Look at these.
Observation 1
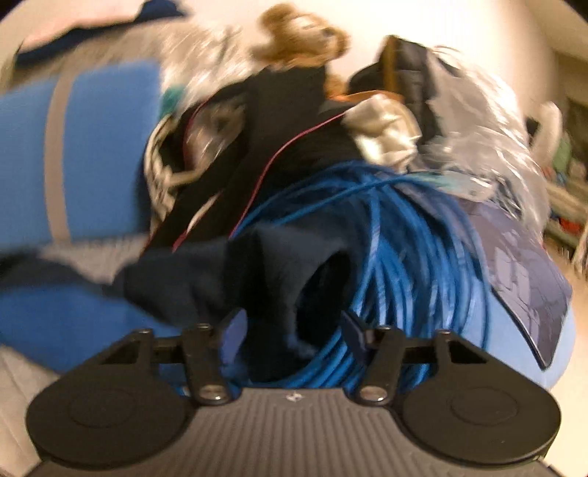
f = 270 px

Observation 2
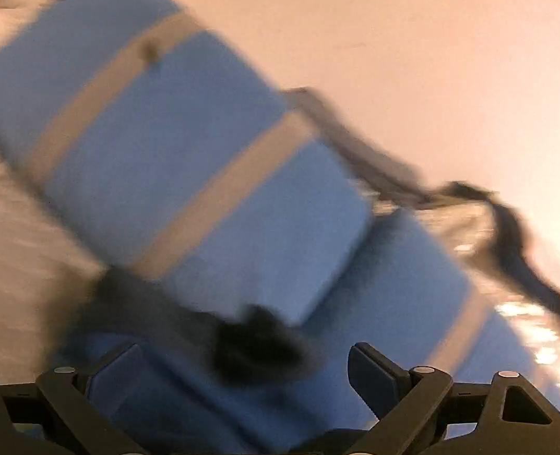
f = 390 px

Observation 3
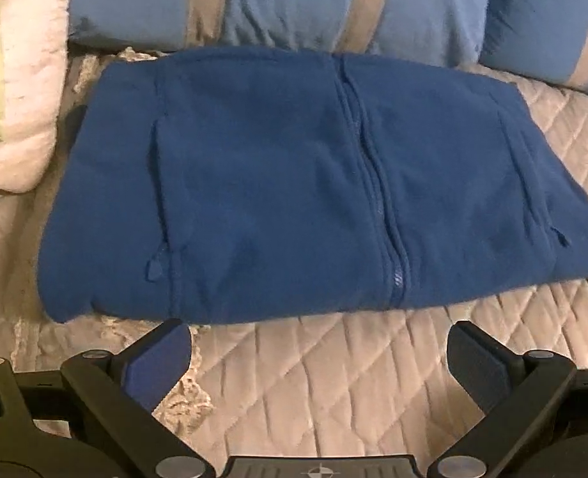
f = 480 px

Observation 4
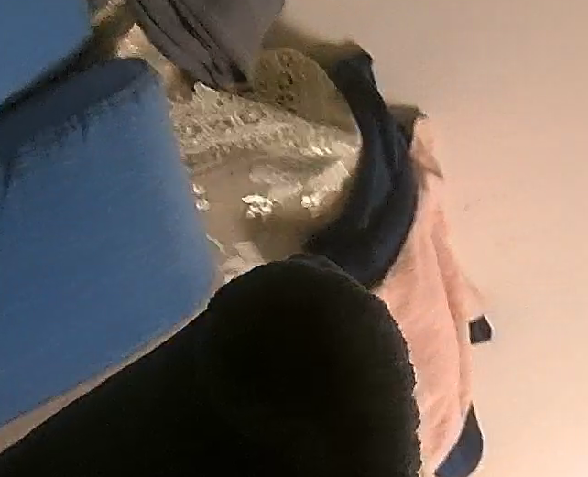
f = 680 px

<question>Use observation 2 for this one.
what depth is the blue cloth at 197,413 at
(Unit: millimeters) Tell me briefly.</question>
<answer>290 mm, roughly.</answer>
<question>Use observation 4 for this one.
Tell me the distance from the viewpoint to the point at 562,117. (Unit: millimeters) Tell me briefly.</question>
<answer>Estimated at 723 mm.</answer>
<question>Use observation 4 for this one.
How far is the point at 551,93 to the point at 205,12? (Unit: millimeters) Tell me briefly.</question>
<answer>~431 mm</answer>
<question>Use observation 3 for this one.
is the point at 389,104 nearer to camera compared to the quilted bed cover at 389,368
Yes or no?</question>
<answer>no</answer>
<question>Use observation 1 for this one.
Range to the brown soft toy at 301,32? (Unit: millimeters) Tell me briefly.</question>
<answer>Looks like 557 mm.</answer>
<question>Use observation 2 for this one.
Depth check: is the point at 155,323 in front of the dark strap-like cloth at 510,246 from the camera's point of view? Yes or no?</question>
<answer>yes</answer>
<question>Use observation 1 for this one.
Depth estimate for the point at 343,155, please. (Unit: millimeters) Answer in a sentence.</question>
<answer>I'd estimate 288 mm.</answer>
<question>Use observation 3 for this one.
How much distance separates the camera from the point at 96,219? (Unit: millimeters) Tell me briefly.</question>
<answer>Approximately 341 mm.</answer>
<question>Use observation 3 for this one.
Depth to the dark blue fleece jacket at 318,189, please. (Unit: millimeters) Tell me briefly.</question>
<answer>Close to 403 mm.</answer>
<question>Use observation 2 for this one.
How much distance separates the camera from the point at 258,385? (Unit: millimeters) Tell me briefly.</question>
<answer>Roughly 320 mm from the viewpoint.</answer>
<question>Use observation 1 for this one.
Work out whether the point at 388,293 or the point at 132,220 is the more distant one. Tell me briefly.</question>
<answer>Probably the point at 132,220.</answer>
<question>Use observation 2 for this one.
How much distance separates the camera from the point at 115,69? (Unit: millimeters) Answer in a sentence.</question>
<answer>It's roughly 432 mm from the lens.</answer>
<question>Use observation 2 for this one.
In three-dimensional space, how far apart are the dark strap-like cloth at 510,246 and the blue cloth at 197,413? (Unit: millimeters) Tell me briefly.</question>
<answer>Estimated: 605 mm.</answer>
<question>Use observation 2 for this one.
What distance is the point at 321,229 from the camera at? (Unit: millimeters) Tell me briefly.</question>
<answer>Around 518 mm.</answer>
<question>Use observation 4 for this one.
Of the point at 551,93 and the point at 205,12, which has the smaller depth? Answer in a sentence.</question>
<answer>The nearer one is the point at 205,12.</answer>
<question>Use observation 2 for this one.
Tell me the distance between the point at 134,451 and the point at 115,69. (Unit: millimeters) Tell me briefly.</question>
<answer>Close to 482 mm.</answer>
